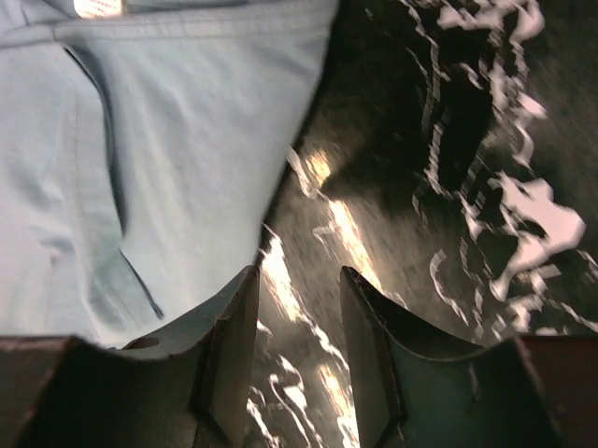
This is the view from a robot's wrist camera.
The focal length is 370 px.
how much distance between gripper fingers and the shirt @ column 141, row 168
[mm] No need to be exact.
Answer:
approximately 122 mm
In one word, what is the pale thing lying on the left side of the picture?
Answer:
Clothing
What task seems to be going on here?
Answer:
Folding a garment
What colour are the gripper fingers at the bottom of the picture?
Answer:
The gripper fingers are black.
